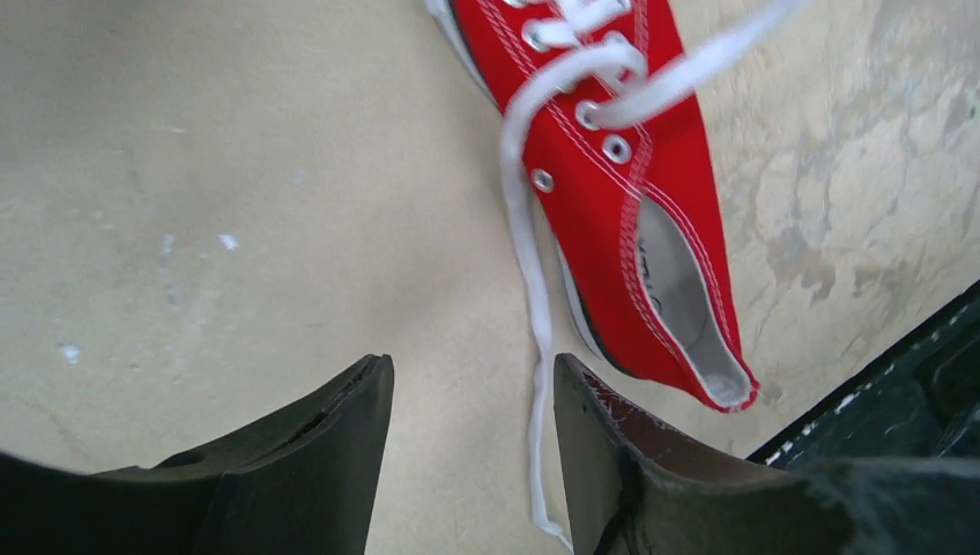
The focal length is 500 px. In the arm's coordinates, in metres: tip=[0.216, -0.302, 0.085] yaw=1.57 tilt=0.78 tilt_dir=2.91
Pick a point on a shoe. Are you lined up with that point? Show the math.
Shoe: pixel (583, 69)
Where the gripper would land if lowered vertically: (441, 326)
Offset right in the image: about 0.039 m
Offset up in the image: about 0.094 m
Image right, in the arm's axes = (cos(yaw), sin(yaw)) = (cos(1.57), sin(1.57)) = (0.001, 1.000)
Image up, in the arm's axes = (-sin(yaw), cos(yaw)) = (-1.000, 0.001)
Move = offset right * image right + offset up * image up = 0.039 * (0.001, 1.000) + 0.094 * (-1.000, 0.001) = (-0.094, 0.039) m
Goal = tip + move = (0.216, -0.302) + (-0.094, 0.039) = (0.122, -0.263) m
Distance to move = sqrt((-0.094)^2 + 0.039^2) = 0.102 m
Lined up (within 0.02 m)? 0.102 >= 0.02, so no
